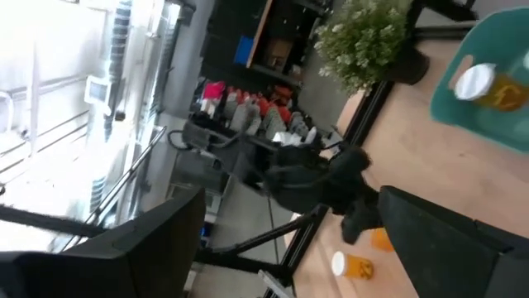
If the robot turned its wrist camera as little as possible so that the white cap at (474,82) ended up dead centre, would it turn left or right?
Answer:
right
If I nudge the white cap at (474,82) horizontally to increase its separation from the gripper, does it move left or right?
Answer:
right
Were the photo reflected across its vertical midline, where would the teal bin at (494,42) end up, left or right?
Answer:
left
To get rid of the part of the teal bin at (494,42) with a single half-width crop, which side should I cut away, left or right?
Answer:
right
